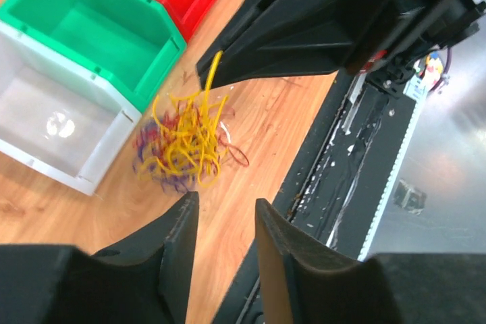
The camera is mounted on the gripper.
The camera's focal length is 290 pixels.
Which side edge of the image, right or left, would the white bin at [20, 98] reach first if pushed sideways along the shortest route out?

left

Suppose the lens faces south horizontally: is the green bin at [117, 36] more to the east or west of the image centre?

east

